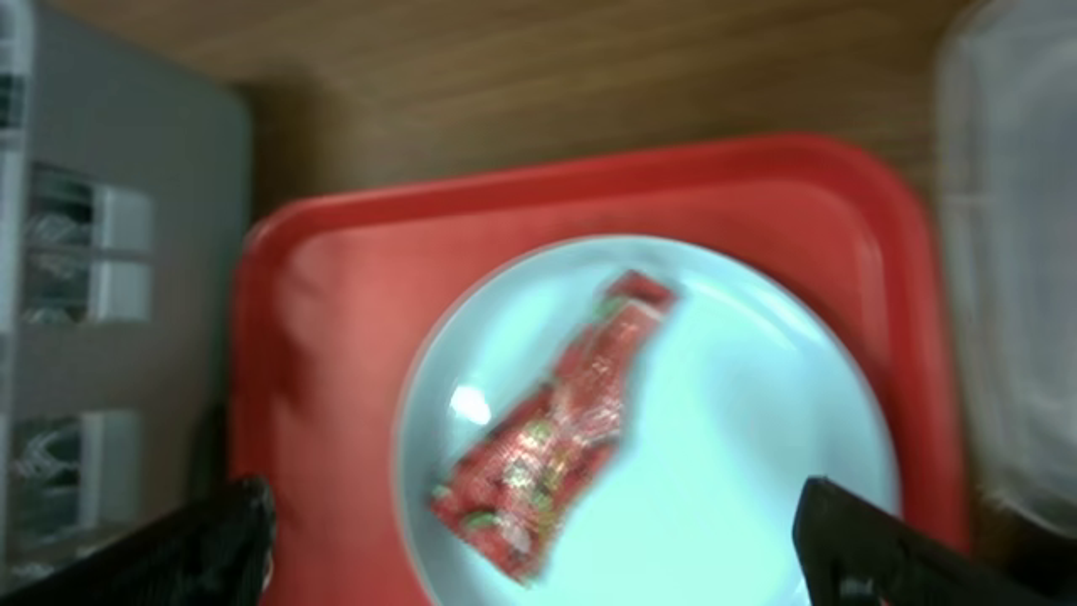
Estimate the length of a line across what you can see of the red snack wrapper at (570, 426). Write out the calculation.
Physical size ≈ 13.5 cm
Edge pixels: (473, 546), (676, 296)
Size in the image = √((676 - 473)² + (546 - 296)²) = 322 px
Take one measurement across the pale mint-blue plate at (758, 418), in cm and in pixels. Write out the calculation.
Physical size ≈ 18.4 cm
Edge pixels: (399, 420), (884, 420)
Size in the image = 884 - 399 = 485 px
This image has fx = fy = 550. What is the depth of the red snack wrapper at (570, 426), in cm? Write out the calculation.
Distance from the camera = focal length · physical size / size in the image = 550 · 13.5 / 322 = 23.1 cm
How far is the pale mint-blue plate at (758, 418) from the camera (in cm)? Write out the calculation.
Distance from the camera = focal length · physical size / size in the image = 550 · 18.4 / 485 = 20.9 cm
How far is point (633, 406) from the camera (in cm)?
22.4
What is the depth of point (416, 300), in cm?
25.8
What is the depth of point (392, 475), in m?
0.255
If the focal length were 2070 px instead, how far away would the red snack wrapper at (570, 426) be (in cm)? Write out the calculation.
Distance from the camera = focal length · physical size / size in the image = 2070 · 13.5 / 322 = 86.8 cm
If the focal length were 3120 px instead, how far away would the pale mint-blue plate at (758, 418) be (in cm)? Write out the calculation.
Distance from the camera = focal length · physical size / size in the image = 3120 · 18.4 / 485 = 118.4 cm
